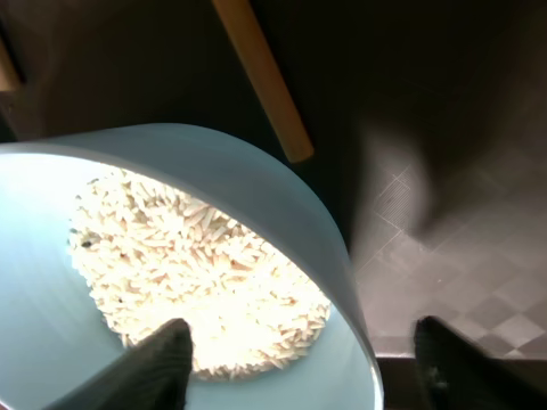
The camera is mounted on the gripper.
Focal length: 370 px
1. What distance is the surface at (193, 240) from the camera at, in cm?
11.3 cm.
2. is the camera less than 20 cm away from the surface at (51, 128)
Yes.
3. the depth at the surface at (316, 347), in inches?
5.0 in.
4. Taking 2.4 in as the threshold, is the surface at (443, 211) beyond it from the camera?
Yes.
